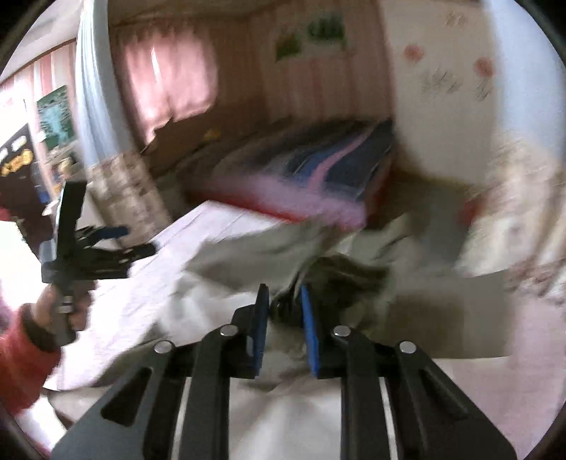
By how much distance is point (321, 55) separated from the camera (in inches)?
87.64

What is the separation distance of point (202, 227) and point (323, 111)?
2.97 m

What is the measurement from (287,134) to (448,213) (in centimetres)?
174.9

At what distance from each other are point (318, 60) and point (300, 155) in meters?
2.07

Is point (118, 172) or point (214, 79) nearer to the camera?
point (118, 172)

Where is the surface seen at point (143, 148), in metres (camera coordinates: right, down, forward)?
(-1.609, -0.970, 1.987)

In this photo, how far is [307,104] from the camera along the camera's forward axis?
285.6cm

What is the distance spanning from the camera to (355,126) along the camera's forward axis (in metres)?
2.10

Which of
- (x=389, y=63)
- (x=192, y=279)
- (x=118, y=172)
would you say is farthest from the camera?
(x=389, y=63)

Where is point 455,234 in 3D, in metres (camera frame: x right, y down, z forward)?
(1.319, 0.009, 1.292)

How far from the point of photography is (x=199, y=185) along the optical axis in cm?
199.4

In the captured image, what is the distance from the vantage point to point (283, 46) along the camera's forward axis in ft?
7.78

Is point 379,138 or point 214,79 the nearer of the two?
point 379,138

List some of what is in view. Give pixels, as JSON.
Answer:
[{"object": "garment", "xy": [283, 308]}]

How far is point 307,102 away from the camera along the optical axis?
2.84m

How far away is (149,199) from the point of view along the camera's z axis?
4.015ft

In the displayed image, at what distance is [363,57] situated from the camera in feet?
6.42

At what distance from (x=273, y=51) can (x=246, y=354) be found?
3.74 m
